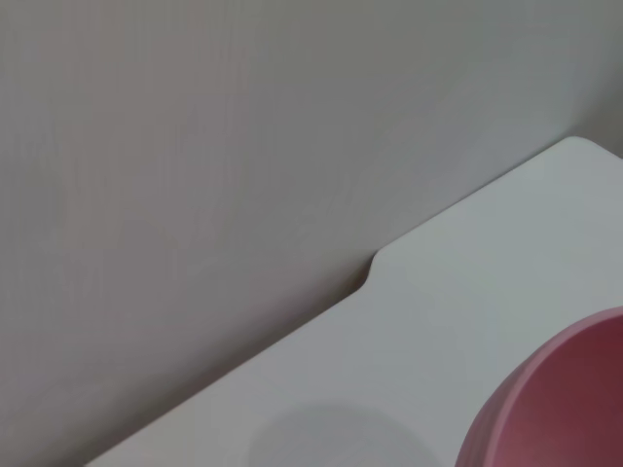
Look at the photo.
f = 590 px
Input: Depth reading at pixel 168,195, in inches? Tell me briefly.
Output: About 12.6 inches.
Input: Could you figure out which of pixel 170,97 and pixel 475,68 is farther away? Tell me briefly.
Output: Pixel 475,68 is farther.
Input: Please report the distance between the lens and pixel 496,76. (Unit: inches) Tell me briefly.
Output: Around 20.3 inches.
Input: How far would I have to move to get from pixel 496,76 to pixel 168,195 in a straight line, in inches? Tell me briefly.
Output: About 12.9 inches.
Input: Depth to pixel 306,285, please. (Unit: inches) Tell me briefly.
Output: The camera is 20.1 inches from pixel 306,285.
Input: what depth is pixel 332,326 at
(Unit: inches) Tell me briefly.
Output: Maybe 19.6 inches.
